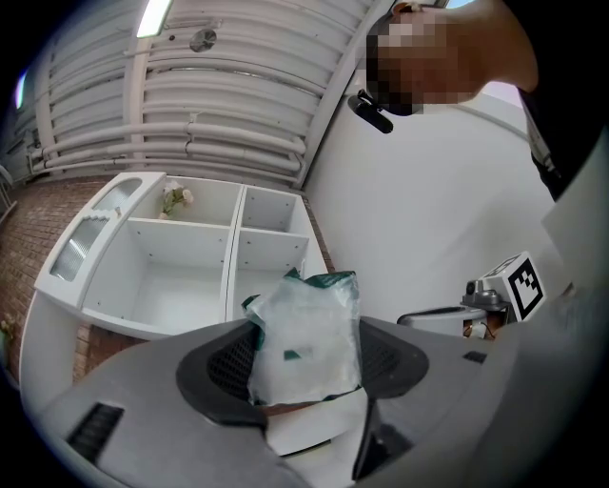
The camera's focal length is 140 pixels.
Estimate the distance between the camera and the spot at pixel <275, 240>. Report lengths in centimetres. 52 centimetres
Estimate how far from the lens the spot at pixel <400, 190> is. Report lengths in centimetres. 57 centimetres
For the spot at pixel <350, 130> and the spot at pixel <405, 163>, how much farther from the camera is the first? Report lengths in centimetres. 37 centimetres
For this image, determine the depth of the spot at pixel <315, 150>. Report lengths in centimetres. 130 centimetres
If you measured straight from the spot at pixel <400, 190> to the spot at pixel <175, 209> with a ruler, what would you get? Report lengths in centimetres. 105 centimetres
